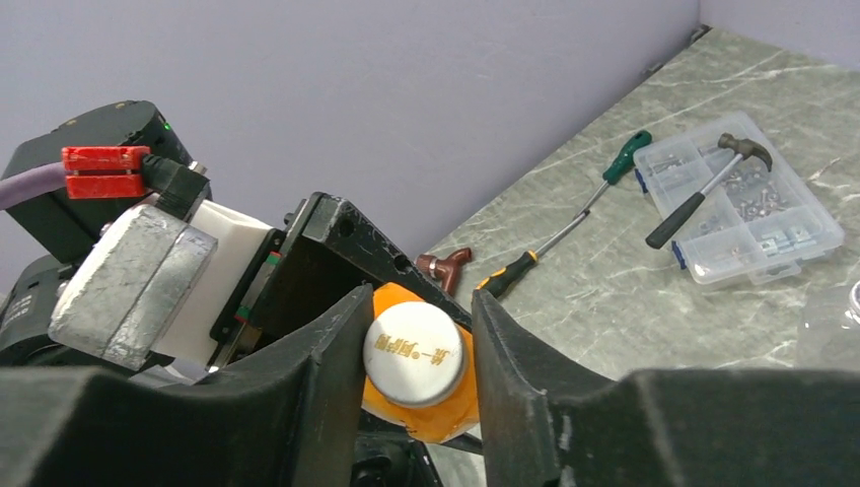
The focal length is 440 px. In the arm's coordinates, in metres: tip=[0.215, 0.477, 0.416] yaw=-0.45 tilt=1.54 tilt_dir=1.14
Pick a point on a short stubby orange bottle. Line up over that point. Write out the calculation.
Short stubby orange bottle: at (419, 350)
Spot straight below the gripper: (626, 482)
Offset right in the image ≈ 0.005 m, after correcting for the viewing angle (in raw pixels, the point is left of the landing spot)
Offset up in the image ≈ -0.023 m, after correcting for the viewing angle (in raw pixels, the point is above the landing spot)
Image right, in the arm's axes = (cos(yaw), sin(yaw)) = (cos(-0.45), sin(-0.45)) = (0.900, -0.435)
Image up, in the arm's axes = (-sin(yaw), cos(yaw)) = (0.435, 0.900)
Move = offset right × image right + offset up × image up = 0.005 × (0.900, -0.435) + (-0.023) × (0.435, 0.900) = (-0.006, -0.023) m
Goal = tip + move = (0.215, 0.477) + (-0.006, -0.023) = (0.209, 0.454) m
Length of the move = √((-0.006)² + (-0.023)²) = 0.024 m
Lined up already (within 0.02 m)? 0.024 ≥ 0.02, so no
